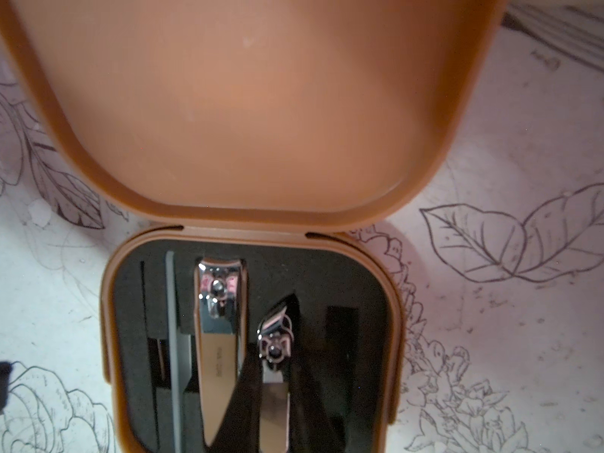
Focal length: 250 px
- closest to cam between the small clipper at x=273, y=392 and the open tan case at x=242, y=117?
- I'd say the open tan case.
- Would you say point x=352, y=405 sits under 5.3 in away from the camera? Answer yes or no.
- Yes
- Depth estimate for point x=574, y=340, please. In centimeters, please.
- About 10.9 cm from the camera.
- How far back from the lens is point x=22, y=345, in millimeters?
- I'd say 112 mm.
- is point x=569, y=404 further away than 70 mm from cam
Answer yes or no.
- Yes
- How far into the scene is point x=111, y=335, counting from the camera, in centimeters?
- Roughly 9.0 cm from the viewpoint.
